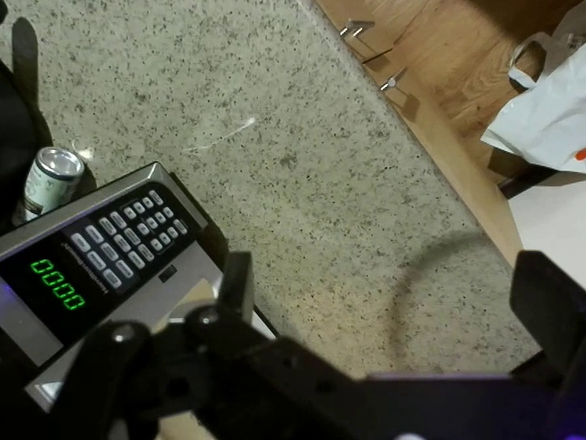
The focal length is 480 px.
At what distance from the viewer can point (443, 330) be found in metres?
0.535

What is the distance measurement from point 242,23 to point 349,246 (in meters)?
0.255

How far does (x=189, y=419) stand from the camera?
62.9cm

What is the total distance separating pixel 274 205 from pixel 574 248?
631 millimetres

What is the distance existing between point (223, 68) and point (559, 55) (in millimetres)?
799

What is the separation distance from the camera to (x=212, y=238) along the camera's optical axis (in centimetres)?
58.1

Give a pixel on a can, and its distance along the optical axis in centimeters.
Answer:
(55,174), 52.1 centimeters

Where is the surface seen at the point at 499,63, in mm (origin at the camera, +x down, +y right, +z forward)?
(-386, 512, 1198)

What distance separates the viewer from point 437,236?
0.500 m

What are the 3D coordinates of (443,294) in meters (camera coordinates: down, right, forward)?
(0.081, 0.162, 0.520)

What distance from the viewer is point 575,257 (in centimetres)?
85.2

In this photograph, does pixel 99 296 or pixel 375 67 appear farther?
pixel 375 67

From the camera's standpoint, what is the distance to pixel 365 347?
1.878 ft

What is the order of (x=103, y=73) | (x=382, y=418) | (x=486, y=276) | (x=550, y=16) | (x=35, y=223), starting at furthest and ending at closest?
1. (x=550, y=16)
2. (x=103, y=73)
3. (x=486, y=276)
4. (x=35, y=223)
5. (x=382, y=418)

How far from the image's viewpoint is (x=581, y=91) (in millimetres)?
892

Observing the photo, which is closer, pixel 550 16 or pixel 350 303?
pixel 350 303

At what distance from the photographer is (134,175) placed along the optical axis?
1.630ft

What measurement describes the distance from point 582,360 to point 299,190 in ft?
1.444
